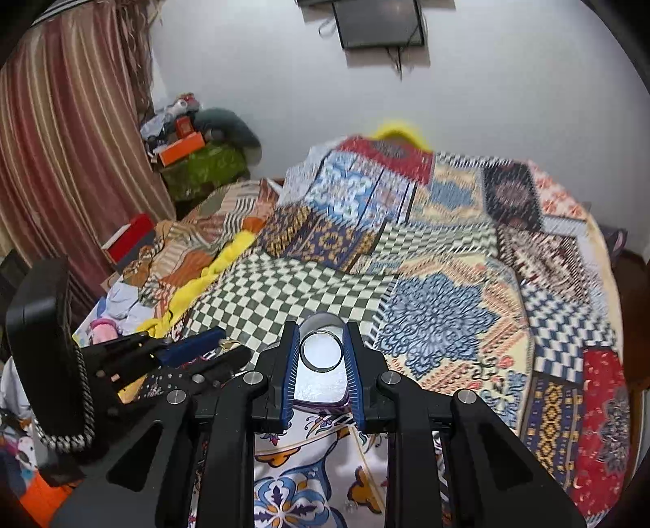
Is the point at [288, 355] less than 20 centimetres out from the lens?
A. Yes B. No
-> A
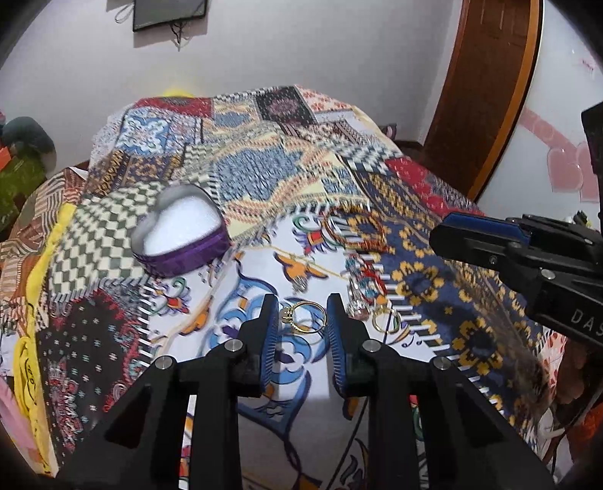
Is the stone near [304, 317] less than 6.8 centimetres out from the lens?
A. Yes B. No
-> B
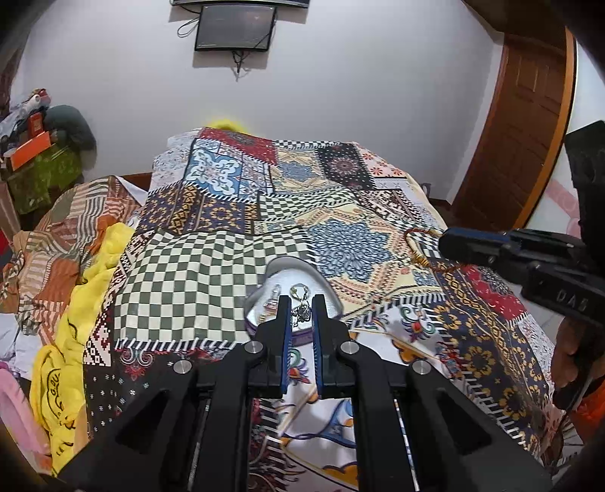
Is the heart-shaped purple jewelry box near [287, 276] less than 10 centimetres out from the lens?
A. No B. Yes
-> A
